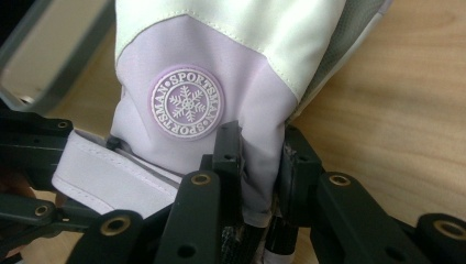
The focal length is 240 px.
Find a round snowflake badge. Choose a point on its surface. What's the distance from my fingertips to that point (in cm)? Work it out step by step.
Where the fingertips would meet: pixel (251, 145), depth ≈ 11.2 cm
Round snowflake badge: pixel (187, 96), depth ≈ 8.7 cm
Ahead = object depth - fingertip depth = 8.7 - 11.2 = -2.5 cm
Right of the fingertips ≈ -2.5 cm
Down from the fingertips ≈ -1.9 cm
Straight-line distance = √(ahead² + right² + down²) = √((-2.5)² + (-2.5)² + (-1.9)²) = 4.0 cm
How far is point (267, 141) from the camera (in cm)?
8.4
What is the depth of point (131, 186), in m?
0.092
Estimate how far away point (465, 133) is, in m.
0.130
